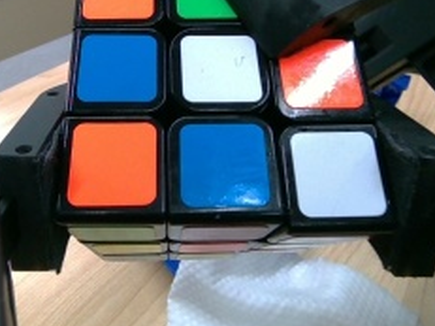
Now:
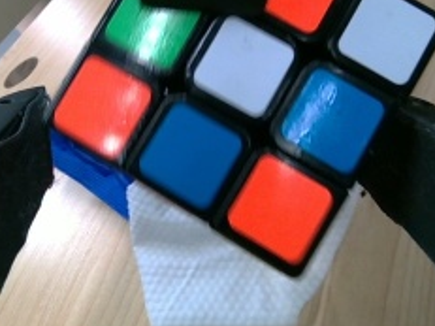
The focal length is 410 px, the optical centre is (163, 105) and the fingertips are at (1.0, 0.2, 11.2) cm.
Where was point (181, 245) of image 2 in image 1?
[216, 319]
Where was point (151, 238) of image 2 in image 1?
[191, 298]
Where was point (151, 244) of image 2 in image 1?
[188, 303]
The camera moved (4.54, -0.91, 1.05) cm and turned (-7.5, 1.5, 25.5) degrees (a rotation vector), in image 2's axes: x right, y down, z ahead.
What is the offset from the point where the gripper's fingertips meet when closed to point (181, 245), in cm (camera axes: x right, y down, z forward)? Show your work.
Match in image 1: (216, 319)
Lens distortion: small
Without the rotation = (216, 319) rotated by (7.5, -1.5, -25.5) degrees = (274, 217)
Disparity in x = 274 − 181 = 93 px
Pixels from centre = 274 − 163 = 111 px
Depth = (focal length × move right − pixels from centre × move ahead) ÷ disparity = (410 × 4.54 − 111 × 1.05) ÷ 93 = (1861.4 − 116.55) ÷ 93 = 1744.85 ÷ 93 = 18.8 cm
Right of the camera = (x − centre x) × depth ÷ focal length = (181 − 163) × 18.8 ÷ 410 = 0.8 cm
Down from the camera = (y − centre y) × depth ÷ focal length = (245 − 105) × 18.8 ÷ 410 = 6.4 cm
From the fingertips = (right, down, depth) − fingertips = (0.8, 6.4, 18.8) − (1.0, 0.2, 11.2) = (-0.2, 6.2, 7.6) cm
Between the fingers? no
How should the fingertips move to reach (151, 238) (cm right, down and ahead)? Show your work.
Match in image 1: (191, 298)
Lens distortion: small
Without the rotation = (191, 298) rotated by (7.5, -1.5, -25.5) degrees = (244, 211)
Disparity in x = 244 − 151 = 93 px
Pixels from centre = 244 − 163 = 81 px
Depth = (focal length × move right − pixels from centre × move ahead) ÷ disparity = (410 × 4.54 − 81 × 1.05) ÷ 93 = (1861.4 − 85.05) ÷ 93 = 1776.35 ÷ 93 = 19.1 cm
Right of the camera = (x − centre x) × depth ÷ focal length = (151 − 163) × 19.1 ÷ 410 = -0.6 cm
Down from the camera = (y − centre y) × depth ÷ focal length = (238 − 105) × 19.1 ÷ 410 = 6.2 cm
From the fingertips = (right, down, depth) − fingertips = (-0.6, 6.2, 19.1) − (1.0, 0.2, 11.2) = (-1.6, 6.0, 7.9) cm
Between the fingers? no
